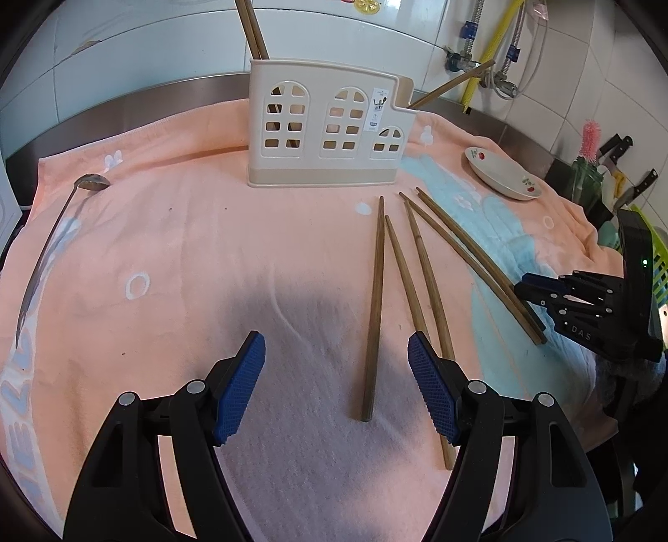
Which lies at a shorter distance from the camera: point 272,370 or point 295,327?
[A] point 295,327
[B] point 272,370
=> B
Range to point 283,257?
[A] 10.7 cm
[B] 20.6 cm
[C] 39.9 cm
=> B
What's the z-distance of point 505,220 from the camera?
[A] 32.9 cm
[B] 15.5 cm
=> A
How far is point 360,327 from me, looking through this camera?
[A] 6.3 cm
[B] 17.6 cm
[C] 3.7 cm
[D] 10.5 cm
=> B
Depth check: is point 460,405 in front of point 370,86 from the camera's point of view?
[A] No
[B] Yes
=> B
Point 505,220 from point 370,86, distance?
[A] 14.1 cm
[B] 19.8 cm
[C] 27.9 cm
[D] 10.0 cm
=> C
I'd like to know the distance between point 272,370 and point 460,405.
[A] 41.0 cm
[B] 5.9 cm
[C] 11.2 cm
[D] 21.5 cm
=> C
